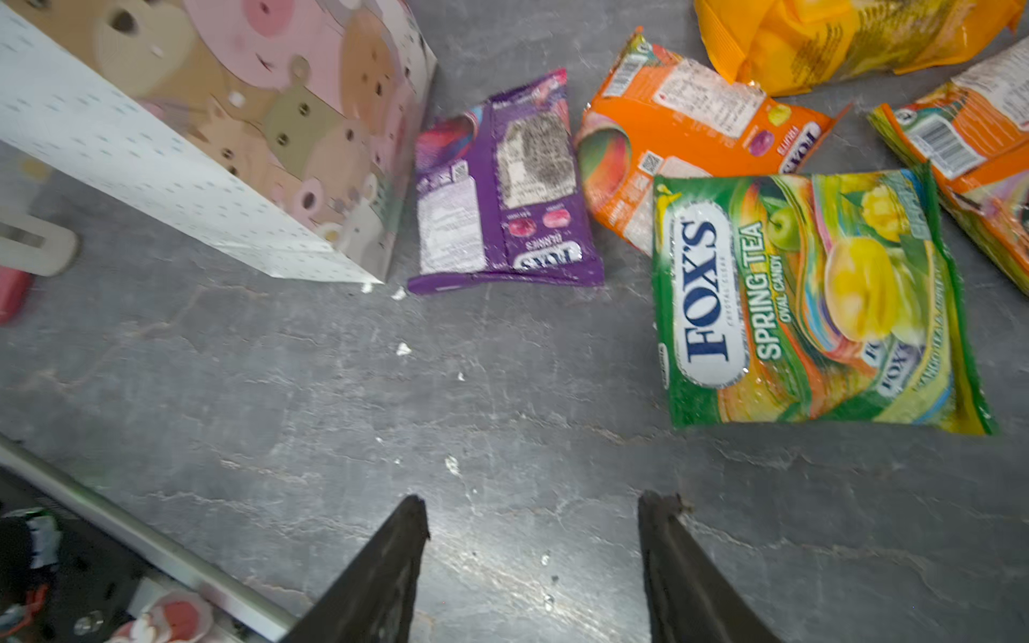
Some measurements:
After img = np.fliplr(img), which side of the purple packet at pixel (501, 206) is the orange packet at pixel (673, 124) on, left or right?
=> left
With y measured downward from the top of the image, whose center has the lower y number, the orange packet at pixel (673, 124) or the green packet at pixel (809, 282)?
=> the orange packet
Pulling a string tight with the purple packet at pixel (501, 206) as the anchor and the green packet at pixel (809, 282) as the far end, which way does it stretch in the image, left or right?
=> right
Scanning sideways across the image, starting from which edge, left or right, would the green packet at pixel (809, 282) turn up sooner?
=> right
